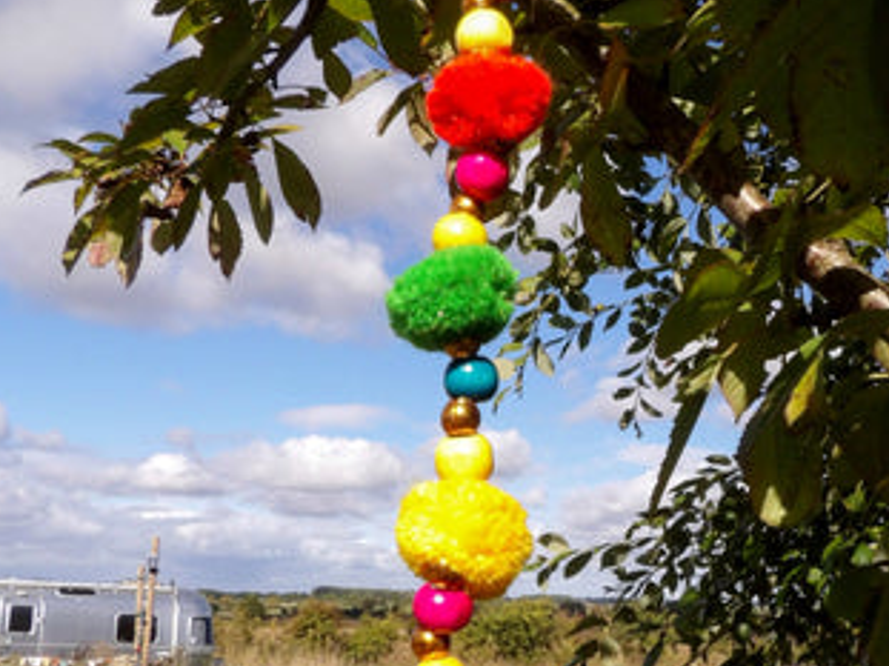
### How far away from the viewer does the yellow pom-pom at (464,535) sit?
301 mm

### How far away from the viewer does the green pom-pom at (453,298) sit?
316 mm

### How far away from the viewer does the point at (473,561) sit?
302 mm

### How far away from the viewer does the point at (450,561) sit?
301 mm

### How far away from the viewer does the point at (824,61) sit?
260 mm

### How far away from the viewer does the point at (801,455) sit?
435 mm

